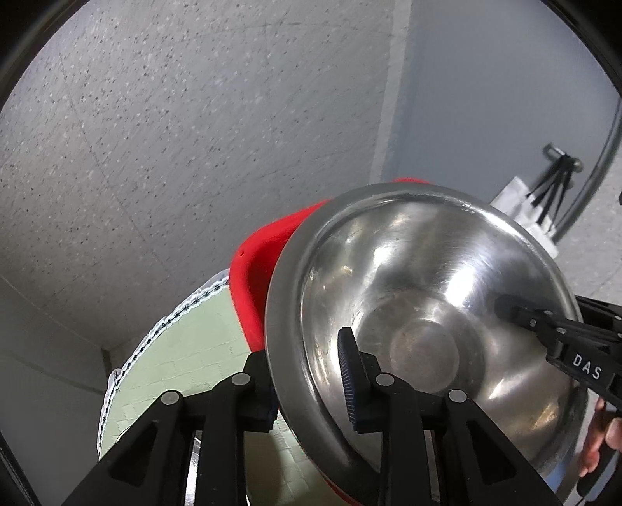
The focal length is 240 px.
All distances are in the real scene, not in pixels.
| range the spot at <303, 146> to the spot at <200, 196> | 0.31 metres. |
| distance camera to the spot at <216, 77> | 0.36 metres. |
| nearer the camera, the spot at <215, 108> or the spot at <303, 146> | The spot at <215, 108>. |
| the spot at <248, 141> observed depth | 0.52 metres. |
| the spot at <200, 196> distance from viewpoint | 0.54 metres. |
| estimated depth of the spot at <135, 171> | 0.39 metres. |
